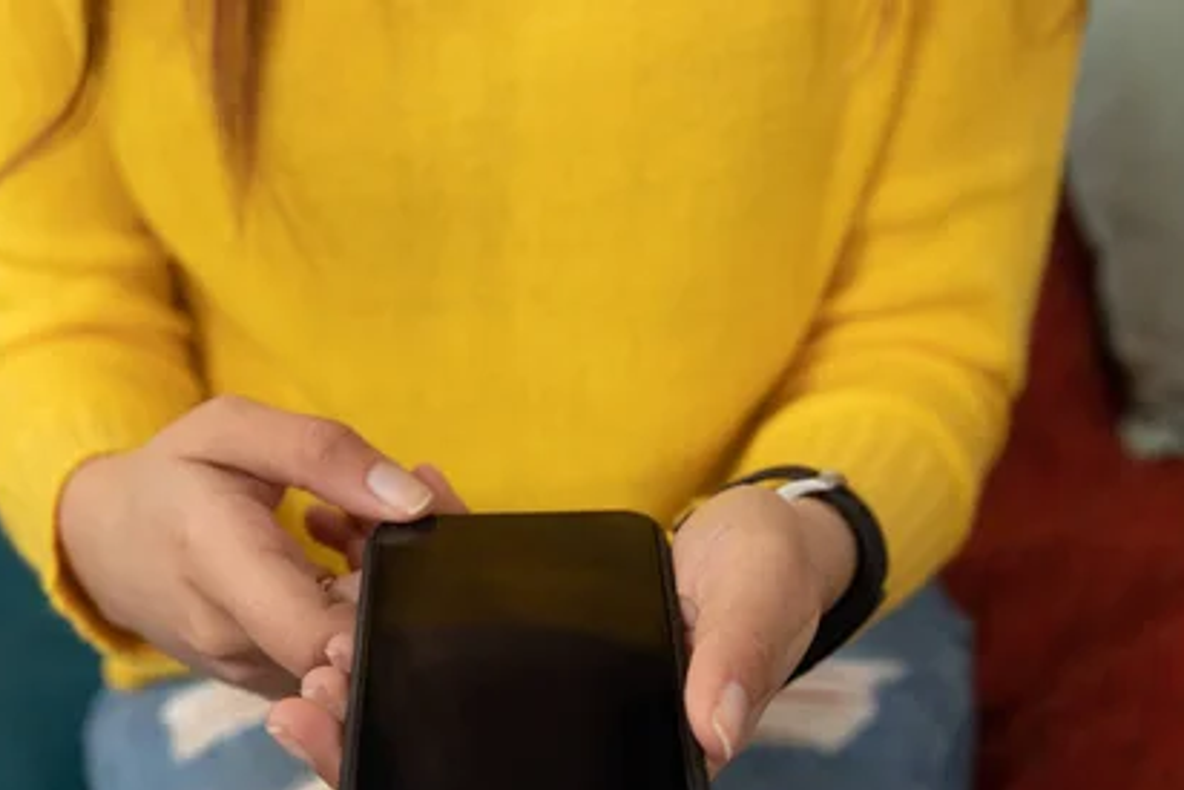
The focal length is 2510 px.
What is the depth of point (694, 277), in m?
0.722
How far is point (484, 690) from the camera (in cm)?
57.9
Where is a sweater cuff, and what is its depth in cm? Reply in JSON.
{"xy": [38, 498], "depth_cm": 70.5}
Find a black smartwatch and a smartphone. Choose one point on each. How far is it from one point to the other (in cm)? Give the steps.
Black smartwatch: at (866, 553), depth ≈ 68.1 cm
Smartphone: at (521, 722), depth ≈ 57.0 cm
Gap across the image ≈ 10.1 cm
Depth gap = 68.1 − 57.0 = 11.1 cm
Total distance = √(gap across the image² + depth gap²) = √(10.1² + 11.1²) = 15.0 cm
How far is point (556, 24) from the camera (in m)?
0.685
